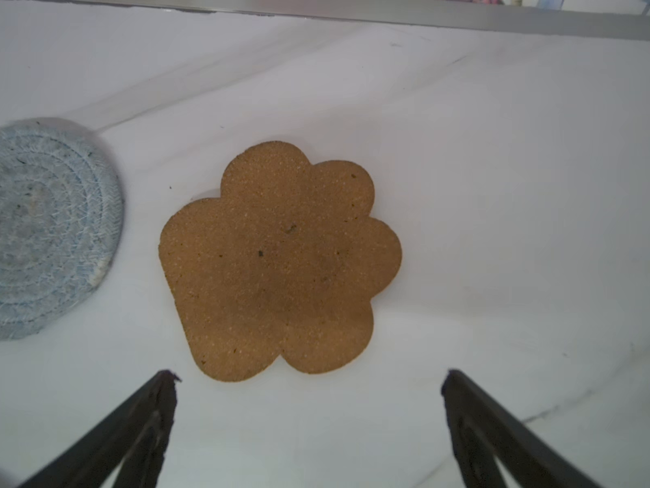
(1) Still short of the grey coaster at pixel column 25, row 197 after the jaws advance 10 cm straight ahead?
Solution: No.
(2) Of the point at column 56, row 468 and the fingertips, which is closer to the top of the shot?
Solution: The fingertips are closer to the top edge than the point at column 56, row 468.
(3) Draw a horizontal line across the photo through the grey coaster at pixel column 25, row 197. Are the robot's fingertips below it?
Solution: Yes.
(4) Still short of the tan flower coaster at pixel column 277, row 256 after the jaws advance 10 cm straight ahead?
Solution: No.
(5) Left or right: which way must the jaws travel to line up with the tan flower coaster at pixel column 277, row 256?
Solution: Going by the photo, left.
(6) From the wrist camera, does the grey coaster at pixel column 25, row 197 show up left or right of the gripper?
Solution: Left, I think.
